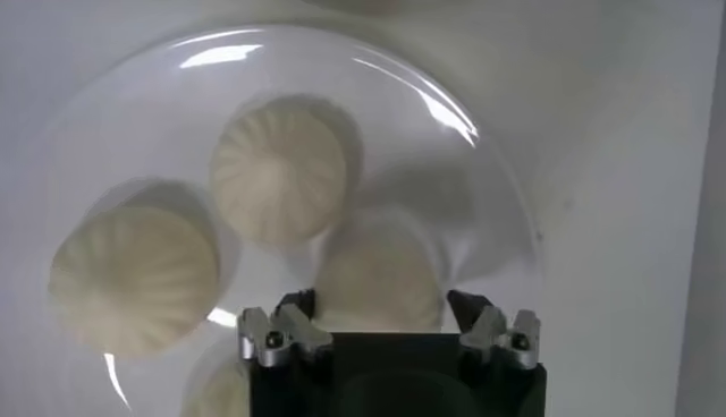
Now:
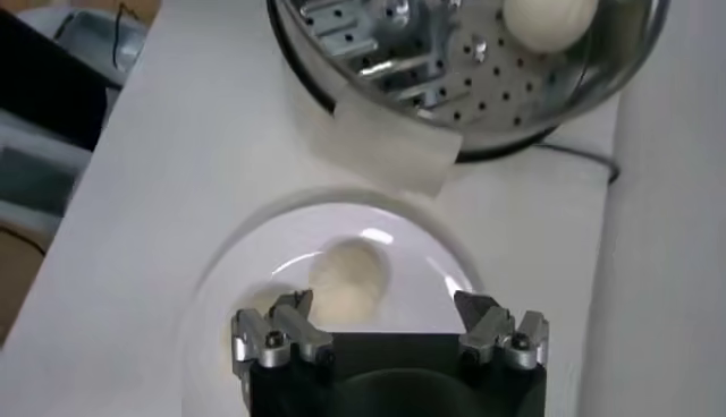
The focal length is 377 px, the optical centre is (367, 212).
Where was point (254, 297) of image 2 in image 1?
[123, 208]
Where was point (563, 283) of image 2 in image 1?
[654, 158]
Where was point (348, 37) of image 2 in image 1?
out of view
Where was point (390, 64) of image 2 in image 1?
out of view
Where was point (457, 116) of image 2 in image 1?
out of view
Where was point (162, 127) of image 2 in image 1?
out of view
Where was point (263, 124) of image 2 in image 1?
out of view
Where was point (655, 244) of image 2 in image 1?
out of view
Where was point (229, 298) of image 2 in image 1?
[76, 213]
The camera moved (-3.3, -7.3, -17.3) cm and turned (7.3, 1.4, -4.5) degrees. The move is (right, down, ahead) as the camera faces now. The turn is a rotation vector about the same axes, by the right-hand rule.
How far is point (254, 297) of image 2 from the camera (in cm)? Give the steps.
Same point in image 1: (123, 208)
Lens distortion: small
Corrected for the turn = (123, 208) rotated by (-7.3, -1.4, 4.5) degrees = (108, 237)
Parallax in x = 108 - 254 = -146 px
Pixels from centre = 108 - 367 = -259 px
Depth = (focal length * move right - pixels from centre * move ahead) / parallax = (377 * (-3.3) - (-259) * (-17.3)) / (-146) = (-1244.1 - 4480.7) / (-146) = -5724.8 / (-146) = 39.2 cm
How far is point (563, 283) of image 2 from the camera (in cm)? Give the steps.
Same point in image 1: (654, 158)
Lens distortion: small
Corrected for the turn = (654, 158) rotated by (-7.3, -1.4, 4.5) degrees = (639, 229)
Parallax in x = 639 - 563 = 76 px
Pixels from centre = 639 - 367 = 272 px
Depth = (focal length * move right - pixels from centre * move ahead) / parallax = (377 * (-3.3) - 272 * (-17.3)) / 76 = (-1244.1 - (-4705.6)) / 76 = 3461.5 / 76 = 45.5 cm
